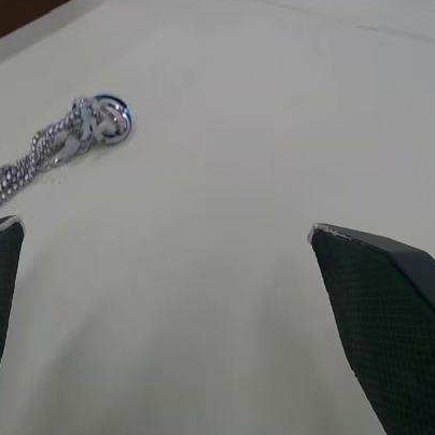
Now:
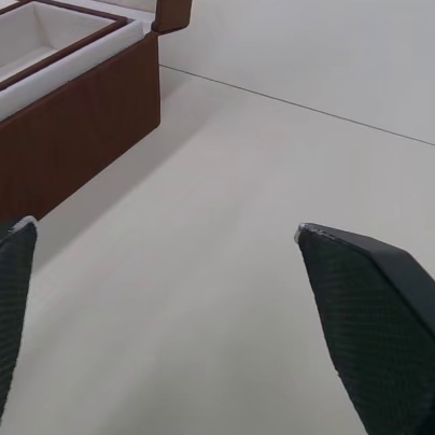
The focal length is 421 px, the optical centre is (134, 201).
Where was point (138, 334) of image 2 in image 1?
[52, 107]
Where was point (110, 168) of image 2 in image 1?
[36, 22]
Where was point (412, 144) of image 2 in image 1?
[279, 2]
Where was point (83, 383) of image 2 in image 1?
[9, 134]
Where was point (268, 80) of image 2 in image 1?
out of view
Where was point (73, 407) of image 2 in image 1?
[2, 144]
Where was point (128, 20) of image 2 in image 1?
out of view
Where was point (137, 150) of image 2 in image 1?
[59, 10]
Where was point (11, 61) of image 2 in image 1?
out of view
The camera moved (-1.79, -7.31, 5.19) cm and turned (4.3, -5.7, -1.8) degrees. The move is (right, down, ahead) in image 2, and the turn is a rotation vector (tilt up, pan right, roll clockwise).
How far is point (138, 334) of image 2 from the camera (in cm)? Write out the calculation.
In image 1: (52, 107)
Lens distortion: small
Corrected for the turn = (52, 107) rotated by (-4.3, 5.7, 1.8) degrees = (98, 139)
Parallax in y = 139 − 334 = -195 px
Pixels from centre = 139 − 201 = -62 px
Depth = (focal length × move down − pixels from centre × move ahead) / parallax = (421 × (-7.31) − (-62) × 5.19) / (-195) = (-3077.51 − (-321.78)) / (-195) = -2755.73 / (-195) = 14.1 cm
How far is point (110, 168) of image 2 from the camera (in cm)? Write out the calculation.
In image 1: (36, 22)
Lens distortion: small
Corrected for the turn = (36, 22) rotated by (-4.3, 5.7, 1.8) degrees = (86, 59)
Parallax in y = 59 − 168 = -109 px
Pixels from centre = 59 − 201 = -142 px
Depth = (focal length × move down − pixels from centre × move ahead) / parallax = (421 × (-7.31) − (-142) × 5.19) / (-109) = (-3077.51 − (-736.98)) / (-109) = -2340.53 / (-109) = 21.5 cm
